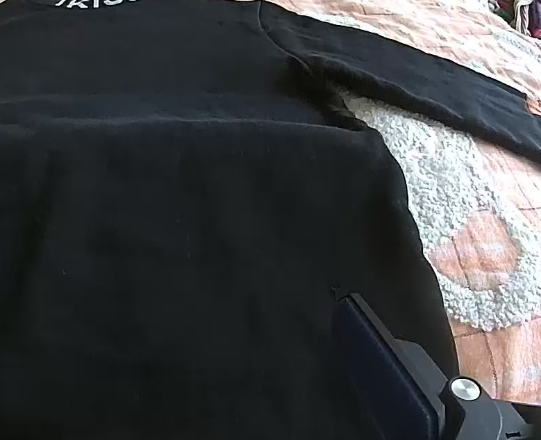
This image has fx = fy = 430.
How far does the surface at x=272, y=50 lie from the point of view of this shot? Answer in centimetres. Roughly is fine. 33 centimetres
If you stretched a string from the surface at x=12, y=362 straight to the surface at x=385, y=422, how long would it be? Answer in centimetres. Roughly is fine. 14 centimetres
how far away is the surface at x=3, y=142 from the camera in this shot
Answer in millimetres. 199 millimetres
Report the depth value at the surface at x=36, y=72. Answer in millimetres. 279 millimetres
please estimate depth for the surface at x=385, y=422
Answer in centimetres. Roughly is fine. 9 centimetres
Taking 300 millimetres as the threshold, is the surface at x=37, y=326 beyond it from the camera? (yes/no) no
